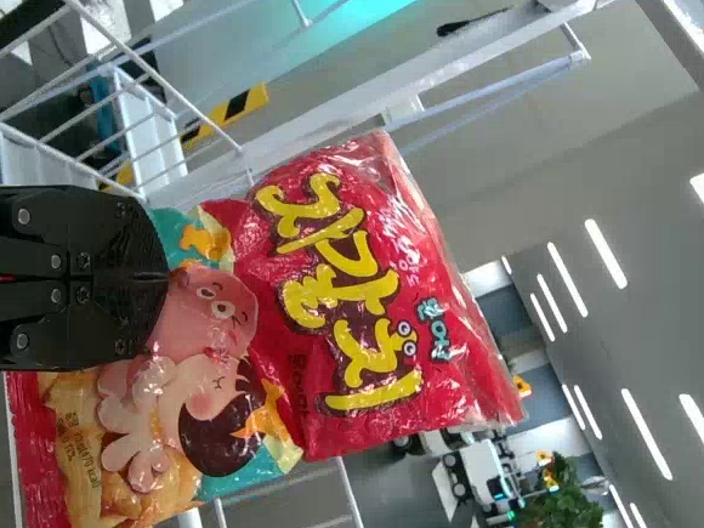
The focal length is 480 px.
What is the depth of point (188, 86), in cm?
176.3
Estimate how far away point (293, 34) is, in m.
1.472
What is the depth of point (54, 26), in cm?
202.6
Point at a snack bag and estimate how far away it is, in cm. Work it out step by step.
Pixel: (321, 333)
Edge pixels: (16, 433), (456, 271)
Apparent size = √((456 - 16)² + (433 - 271)²) = 469 px
Actual size ≈ 19.6 cm
Distance = focal length × actual size / apparent size = 480 × 19.6 / 469 = 20.1 cm
